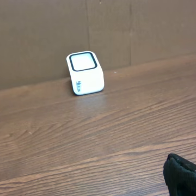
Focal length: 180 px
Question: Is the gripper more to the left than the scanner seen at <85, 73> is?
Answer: yes

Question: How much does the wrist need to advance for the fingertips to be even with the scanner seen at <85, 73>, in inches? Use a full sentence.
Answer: The forward distance from the fingertips along the approach axis to the scanner seen at <85, 73> is 16 in.

